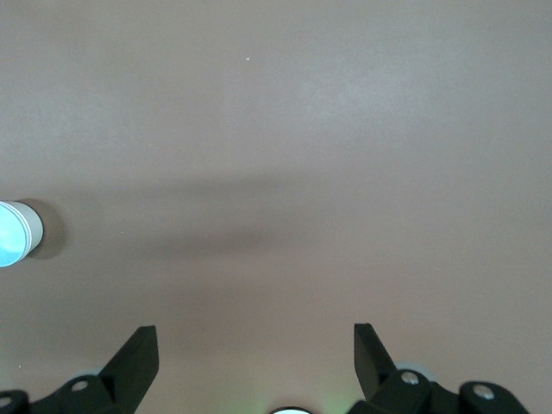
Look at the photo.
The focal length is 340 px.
Query: Given 300 millimeters, is the spot at pixel column 241, row 314 nearer the camera than that? Reply YES or NO.
Result: NO
Query: Given 430 millimeters, is the spot at pixel column 391, row 272 nearer the camera than that? Reply YES or NO.
Result: NO
Query: Given 400 millimeters, is the spot at pixel column 448, row 382 nearer the camera than that? Reply YES or NO.
Result: NO
Query: Given 240 millimeters, is the spot at pixel column 229, row 143 nearer the camera than that? Reply YES or NO.
Result: NO
Query: Given 230 millimeters, is the spot at pixel column 388, row 390 nearer the camera than that? Reply YES or NO.
Result: YES
Query: Given 200 millimeters, is the spot at pixel column 498, row 78 nearer the camera than that? Reply YES or NO.
Result: NO
Query: how far apart the spot at pixel column 388, row 390 and the spot at pixel column 241, row 314
Result: about 577 millimeters
Query: If I drew a straight line from the spot at pixel column 229, row 143 to the spot at pixel column 498, row 78, how long would it be?
Result: about 449 millimeters
